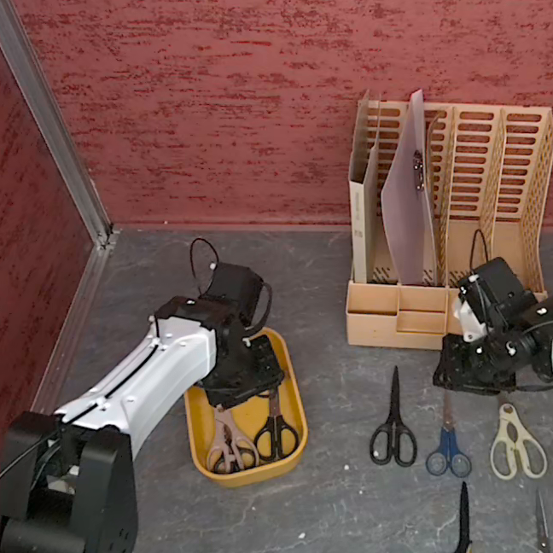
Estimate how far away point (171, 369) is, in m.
0.571
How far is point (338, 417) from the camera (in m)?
0.978
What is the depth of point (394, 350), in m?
1.054
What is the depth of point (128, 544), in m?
0.499
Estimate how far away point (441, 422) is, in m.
0.971
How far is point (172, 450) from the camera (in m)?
0.942
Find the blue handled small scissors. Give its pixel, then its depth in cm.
(449, 454), 93.3 cm
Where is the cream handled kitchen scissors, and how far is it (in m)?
(515, 446), 0.933 m
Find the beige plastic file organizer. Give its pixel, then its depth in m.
(407, 250), 1.070 m
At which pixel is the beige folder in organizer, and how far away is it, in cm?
(361, 248), 96.2 cm
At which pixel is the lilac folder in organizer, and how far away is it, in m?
(413, 250), 1.099 m
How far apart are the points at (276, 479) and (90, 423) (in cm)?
45.9
